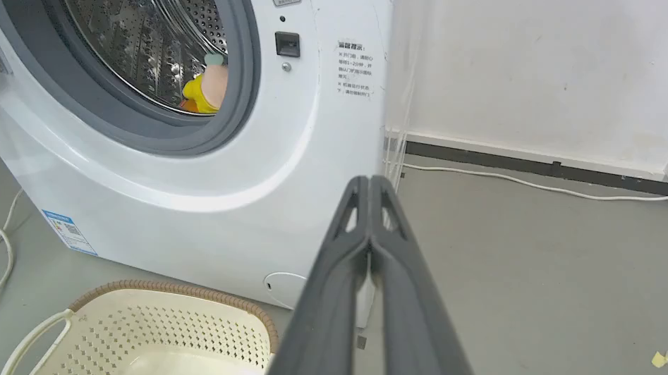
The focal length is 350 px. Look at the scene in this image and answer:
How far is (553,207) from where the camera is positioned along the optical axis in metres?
0.792

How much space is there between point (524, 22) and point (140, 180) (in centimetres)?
77.3

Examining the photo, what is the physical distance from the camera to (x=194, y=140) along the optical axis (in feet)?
1.412

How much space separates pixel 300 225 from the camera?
44.6 cm

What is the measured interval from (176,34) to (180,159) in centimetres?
23.5

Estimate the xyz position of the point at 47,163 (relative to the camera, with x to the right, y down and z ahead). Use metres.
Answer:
(-0.428, -0.036, 0.535)

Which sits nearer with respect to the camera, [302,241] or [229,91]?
[229,91]

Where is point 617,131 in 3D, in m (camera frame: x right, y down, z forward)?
(0.670, -0.131, 0.747)

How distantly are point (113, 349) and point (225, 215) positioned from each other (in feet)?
0.950

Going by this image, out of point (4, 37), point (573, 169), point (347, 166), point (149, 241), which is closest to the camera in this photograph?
point (347, 166)

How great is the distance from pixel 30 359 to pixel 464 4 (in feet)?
3.342

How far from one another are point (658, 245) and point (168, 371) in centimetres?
99.1

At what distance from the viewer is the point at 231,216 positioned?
47.6 cm

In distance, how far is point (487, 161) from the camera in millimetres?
886

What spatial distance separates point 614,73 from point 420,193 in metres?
0.497

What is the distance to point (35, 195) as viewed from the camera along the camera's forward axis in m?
0.614

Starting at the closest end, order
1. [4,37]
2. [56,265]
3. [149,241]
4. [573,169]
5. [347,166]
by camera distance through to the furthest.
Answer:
[347,166] → [4,37] → [149,241] → [56,265] → [573,169]

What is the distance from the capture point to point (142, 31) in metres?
0.538

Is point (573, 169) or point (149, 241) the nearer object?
point (149, 241)

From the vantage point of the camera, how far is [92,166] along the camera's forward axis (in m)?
0.527

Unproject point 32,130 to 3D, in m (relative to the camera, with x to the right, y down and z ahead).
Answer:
(-0.426, -0.081, 0.501)

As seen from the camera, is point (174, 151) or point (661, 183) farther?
point (661, 183)

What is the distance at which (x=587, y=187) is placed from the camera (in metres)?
0.825
